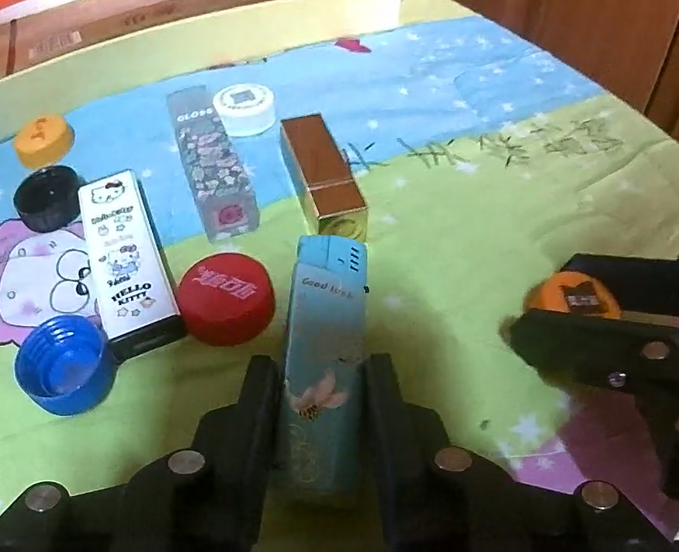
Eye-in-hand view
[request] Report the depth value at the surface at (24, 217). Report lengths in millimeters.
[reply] 159 millimeters
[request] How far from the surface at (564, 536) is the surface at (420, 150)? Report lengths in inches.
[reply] 6.9 inches
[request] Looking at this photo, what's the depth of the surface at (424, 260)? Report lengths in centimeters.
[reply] 16.7 centimeters
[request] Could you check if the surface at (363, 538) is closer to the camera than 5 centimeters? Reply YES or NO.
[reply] NO
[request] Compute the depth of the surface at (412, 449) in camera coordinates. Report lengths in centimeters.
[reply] 8.7 centimeters
